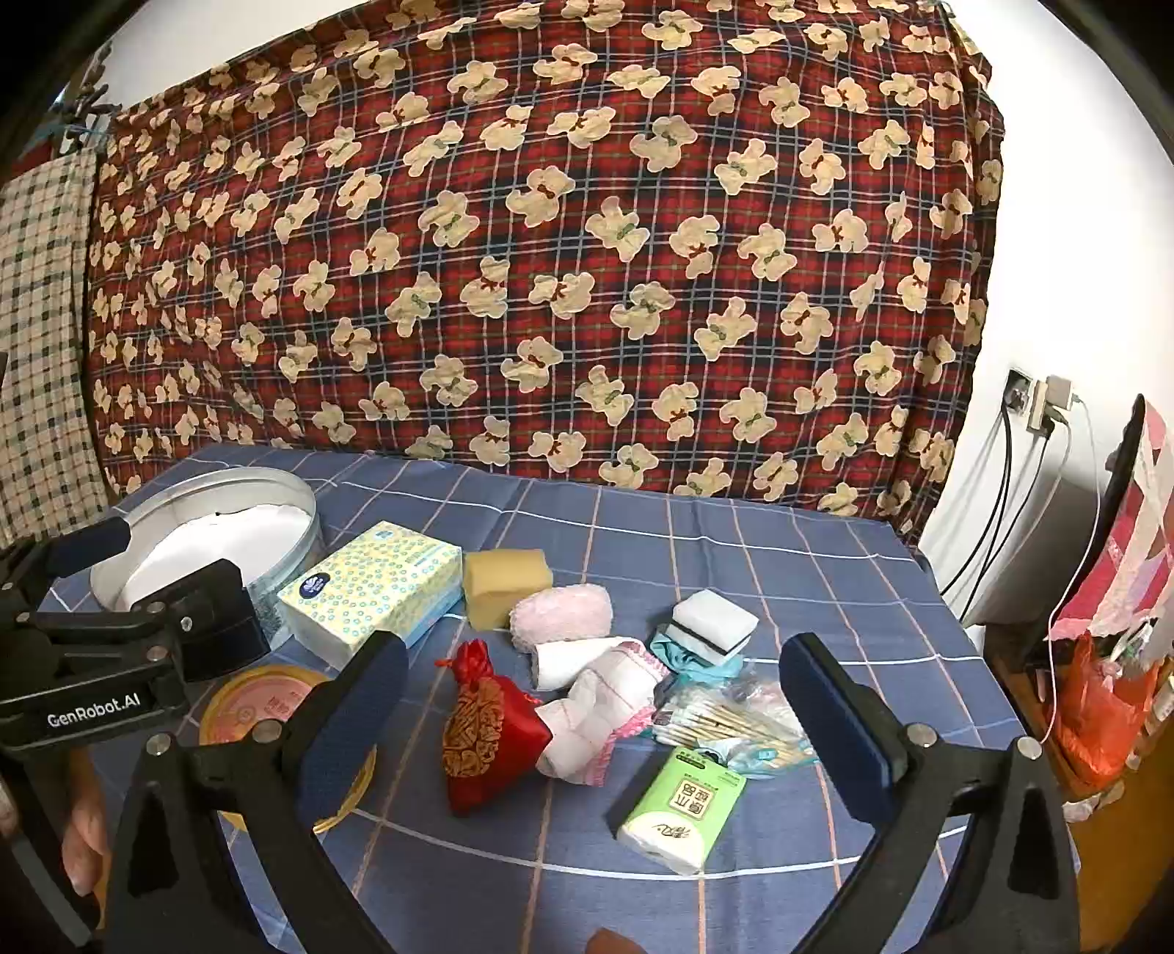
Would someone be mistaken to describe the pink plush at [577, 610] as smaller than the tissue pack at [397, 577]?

no

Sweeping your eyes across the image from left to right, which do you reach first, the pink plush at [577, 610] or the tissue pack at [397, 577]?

the tissue pack

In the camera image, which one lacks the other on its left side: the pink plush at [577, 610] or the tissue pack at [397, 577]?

the tissue pack

